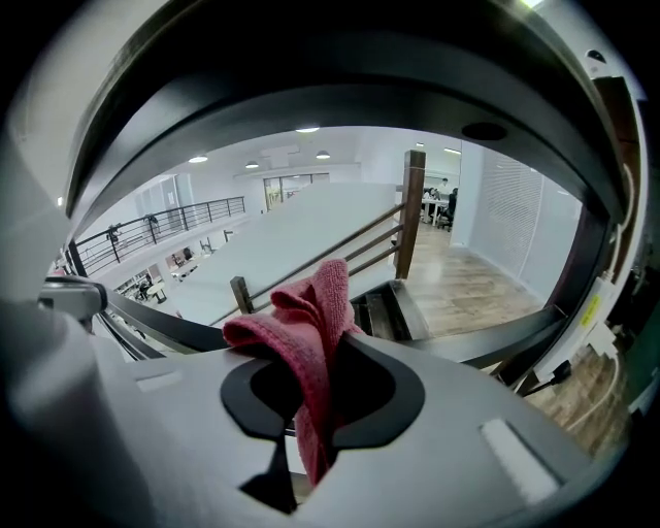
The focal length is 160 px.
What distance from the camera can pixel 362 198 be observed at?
1.304 m

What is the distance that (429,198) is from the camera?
388.0 centimetres

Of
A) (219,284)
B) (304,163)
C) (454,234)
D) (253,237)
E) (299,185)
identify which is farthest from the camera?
(299,185)

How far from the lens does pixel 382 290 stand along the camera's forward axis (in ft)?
4.920

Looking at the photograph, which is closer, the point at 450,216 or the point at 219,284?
the point at 219,284

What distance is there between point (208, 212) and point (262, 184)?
2762 millimetres

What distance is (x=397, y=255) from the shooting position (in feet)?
4.638

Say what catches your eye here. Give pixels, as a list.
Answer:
- cloth (309, 339)

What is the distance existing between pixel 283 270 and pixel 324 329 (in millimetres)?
1660

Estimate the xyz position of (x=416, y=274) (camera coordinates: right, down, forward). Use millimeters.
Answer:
(944, 184, 1557)

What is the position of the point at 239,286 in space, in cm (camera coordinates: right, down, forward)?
(-110.6, 34.7, 173.2)

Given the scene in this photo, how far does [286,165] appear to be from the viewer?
190.85 inches

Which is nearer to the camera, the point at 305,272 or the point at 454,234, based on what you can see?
the point at 305,272

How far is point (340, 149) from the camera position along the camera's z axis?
485.9 cm

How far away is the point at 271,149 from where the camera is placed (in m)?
4.584

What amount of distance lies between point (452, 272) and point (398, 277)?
765 millimetres

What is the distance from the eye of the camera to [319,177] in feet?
20.547

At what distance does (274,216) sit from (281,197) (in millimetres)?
6127
